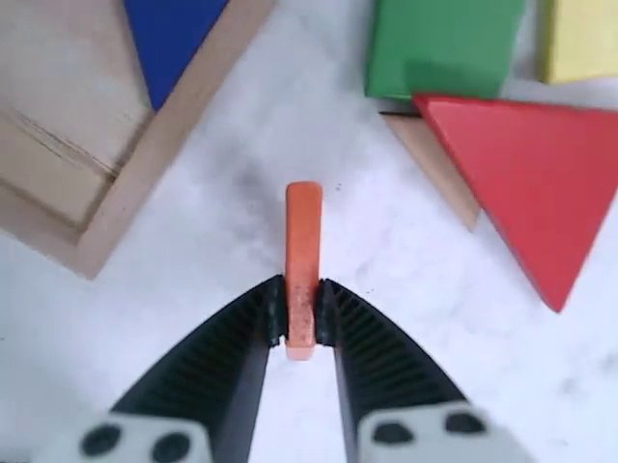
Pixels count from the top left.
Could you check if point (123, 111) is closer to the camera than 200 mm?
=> yes
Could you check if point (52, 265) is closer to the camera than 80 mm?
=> no
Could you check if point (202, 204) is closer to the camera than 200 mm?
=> yes
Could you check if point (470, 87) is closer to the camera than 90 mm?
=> no
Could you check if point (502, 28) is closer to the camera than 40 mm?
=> no
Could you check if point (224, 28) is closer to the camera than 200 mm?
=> yes
